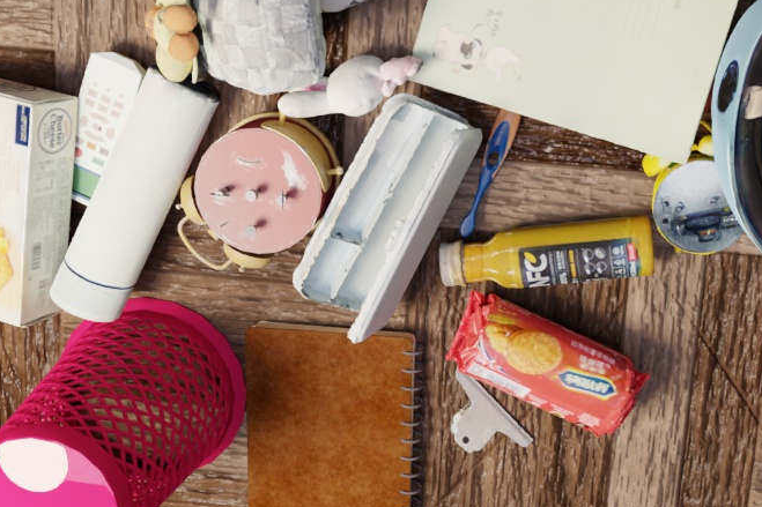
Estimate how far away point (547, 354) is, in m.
0.91
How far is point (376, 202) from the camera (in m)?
0.85
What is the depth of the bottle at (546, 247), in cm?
93.6
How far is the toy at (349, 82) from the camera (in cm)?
90.8
